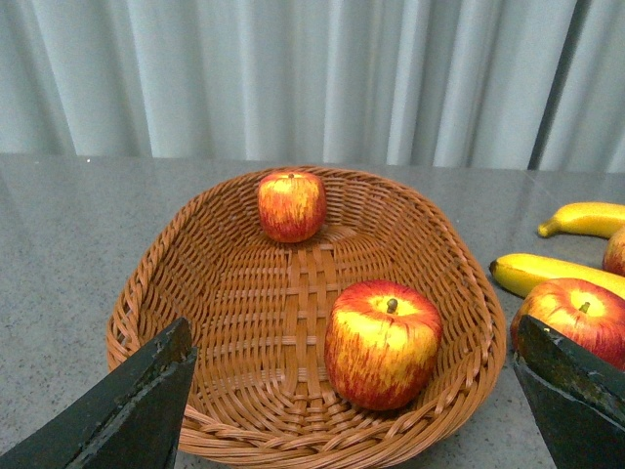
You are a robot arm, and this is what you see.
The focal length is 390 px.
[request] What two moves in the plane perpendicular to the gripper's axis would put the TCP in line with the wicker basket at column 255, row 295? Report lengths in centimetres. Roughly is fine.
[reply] 6 cm to the left / 14 cm down
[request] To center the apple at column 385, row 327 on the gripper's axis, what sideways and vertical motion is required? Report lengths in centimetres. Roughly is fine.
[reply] 3 cm to the right / 7 cm down
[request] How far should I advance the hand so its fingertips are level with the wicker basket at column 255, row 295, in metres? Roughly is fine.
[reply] 0.18 m
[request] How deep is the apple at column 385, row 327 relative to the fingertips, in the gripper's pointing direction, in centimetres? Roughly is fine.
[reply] 7 cm
